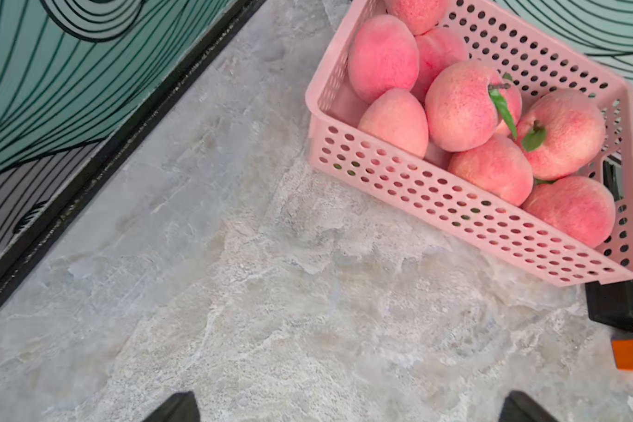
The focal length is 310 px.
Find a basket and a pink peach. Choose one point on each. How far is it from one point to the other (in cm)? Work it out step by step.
Basket: at (543, 64), depth ≈ 39.9 cm
Pink peach: at (494, 165), depth ≈ 30.2 cm
Difference in the image plane ≈ 17.9 cm
Depth difference = 39.9 - 30.2 = 9.7 cm
Distance = √(difference in the image plane² + depth difference²) = √(17.9² + 9.7²) = 20.4 cm
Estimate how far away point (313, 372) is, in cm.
27.3
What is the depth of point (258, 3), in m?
0.390
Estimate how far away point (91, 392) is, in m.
0.230
